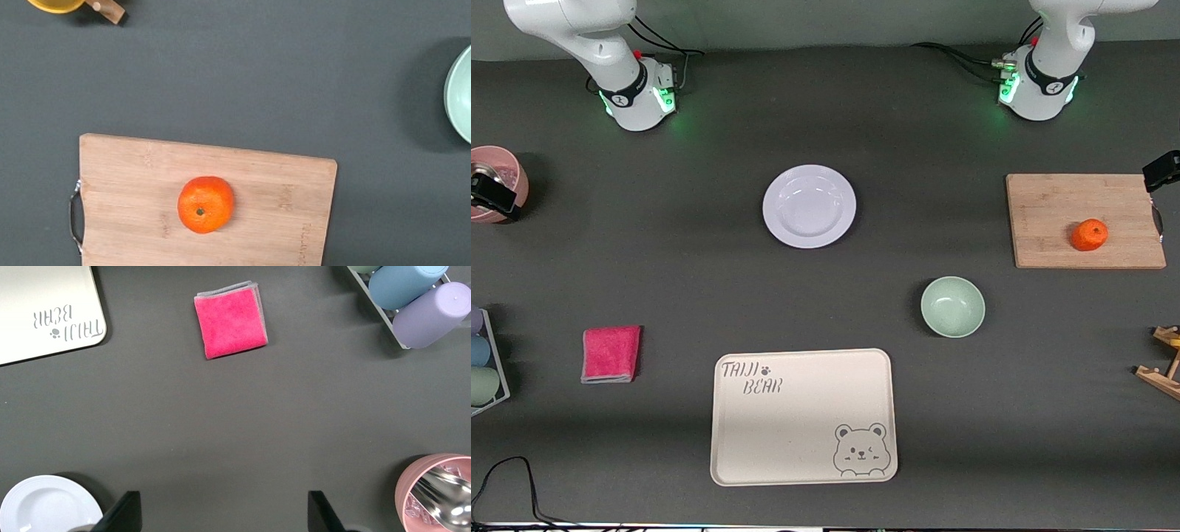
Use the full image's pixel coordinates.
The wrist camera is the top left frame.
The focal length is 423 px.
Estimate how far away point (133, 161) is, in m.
0.548
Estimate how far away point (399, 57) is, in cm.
49.6
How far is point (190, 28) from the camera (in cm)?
50.7
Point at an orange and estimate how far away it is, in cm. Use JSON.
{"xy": [205, 203], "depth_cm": 49.6}
